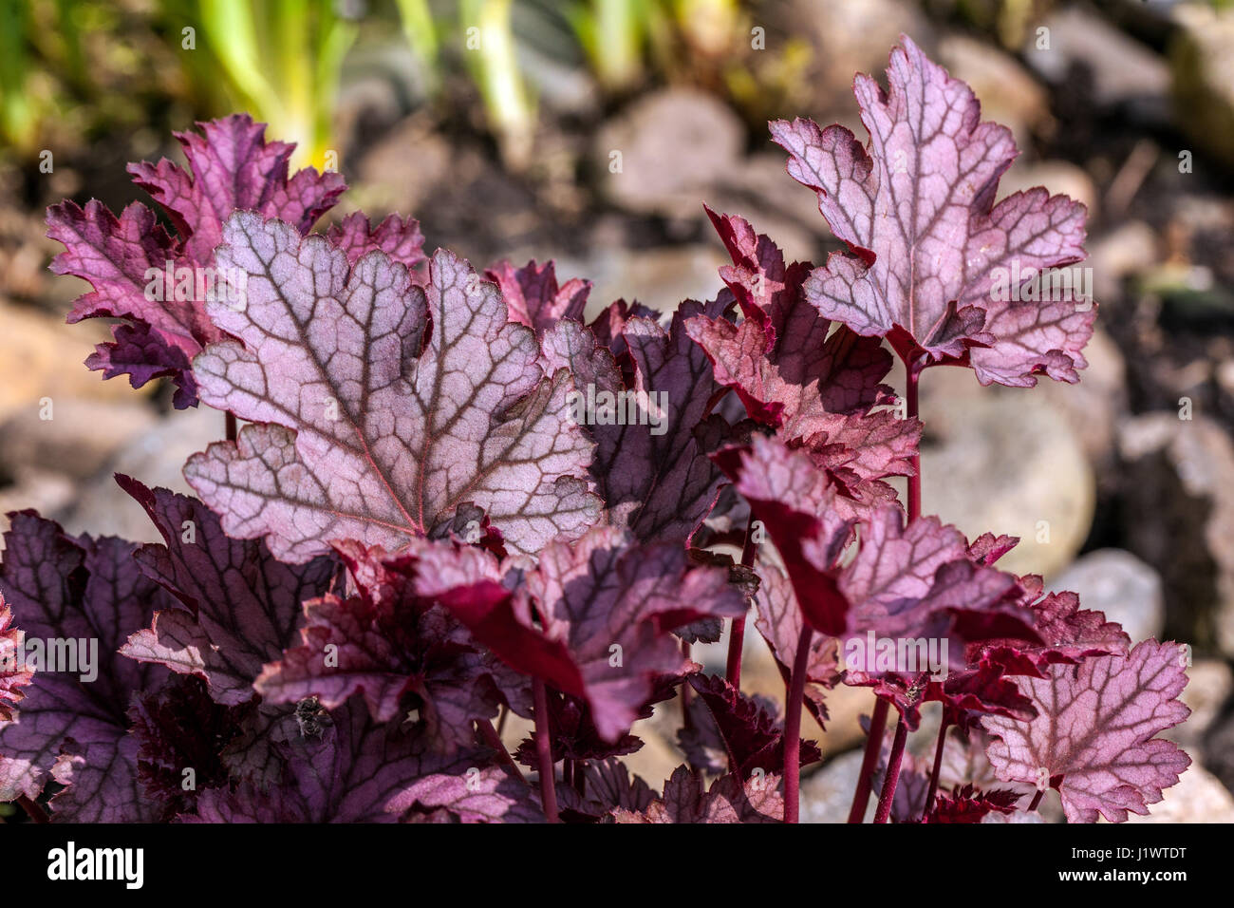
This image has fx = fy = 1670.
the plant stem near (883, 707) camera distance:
381mm
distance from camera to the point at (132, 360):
390mm
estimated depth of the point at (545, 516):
353mm
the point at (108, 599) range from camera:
404mm
